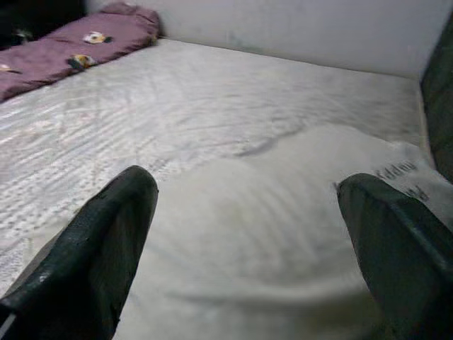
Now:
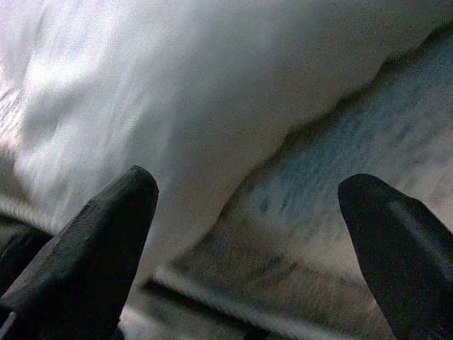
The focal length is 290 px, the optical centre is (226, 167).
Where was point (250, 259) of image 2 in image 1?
out of view
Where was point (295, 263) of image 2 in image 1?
out of view
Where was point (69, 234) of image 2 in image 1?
on the gripper
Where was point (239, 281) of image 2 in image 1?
out of view
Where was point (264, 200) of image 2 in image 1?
out of view
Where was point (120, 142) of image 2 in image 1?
out of view
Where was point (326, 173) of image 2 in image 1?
out of view
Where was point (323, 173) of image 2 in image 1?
out of view
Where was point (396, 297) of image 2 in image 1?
on the gripper
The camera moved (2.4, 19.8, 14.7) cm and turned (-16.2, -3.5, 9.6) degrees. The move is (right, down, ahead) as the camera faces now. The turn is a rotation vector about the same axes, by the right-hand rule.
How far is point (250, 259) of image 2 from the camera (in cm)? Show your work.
Same point in image 1: out of view, so can't triangulate
Depth ≈ 19.7 cm
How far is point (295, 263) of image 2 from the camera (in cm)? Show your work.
Same point in image 1: out of view, so can't triangulate
Depth ≈ 18.1 cm
